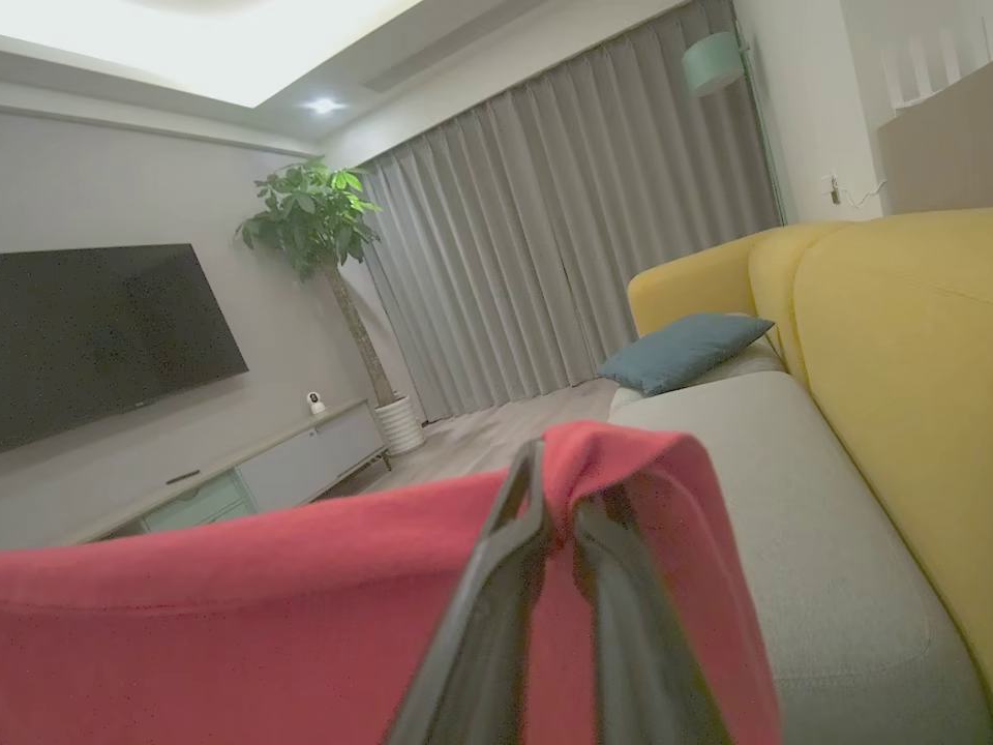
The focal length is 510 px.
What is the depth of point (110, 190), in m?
2.34
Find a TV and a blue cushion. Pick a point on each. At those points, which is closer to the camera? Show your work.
TV: pixel (57, 337), depth: about 194.1 cm
Blue cushion: pixel (678, 353), depth: about 161.7 cm
Depths: 161.7 < 194.1
Closer: blue cushion
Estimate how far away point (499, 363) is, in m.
3.99
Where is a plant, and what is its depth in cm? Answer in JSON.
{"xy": [310, 226], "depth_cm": 311.8}
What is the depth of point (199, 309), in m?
2.54
